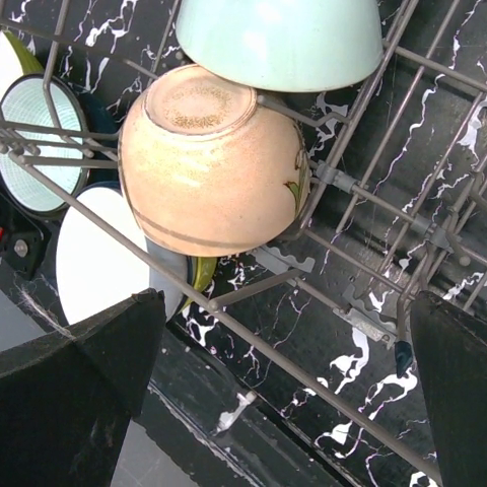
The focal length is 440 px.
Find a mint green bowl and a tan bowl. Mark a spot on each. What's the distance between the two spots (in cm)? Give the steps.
Mint green bowl: at (295, 46), depth: about 21.3 cm
Tan bowl: at (212, 156), depth: about 21.6 cm
Offset across the image: about 6.7 cm
Depth offset = 21.6 - 21.3 = 0.3 cm
Total distance = sqrt(offset across the image^2 + depth offset^2) = sqrt(6.7^2 + 0.3^2) = 6.7 cm
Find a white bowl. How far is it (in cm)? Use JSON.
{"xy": [101, 274], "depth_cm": 31.7}
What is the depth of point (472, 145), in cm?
29.6
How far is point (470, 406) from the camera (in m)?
0.097
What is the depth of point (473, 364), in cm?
9.5
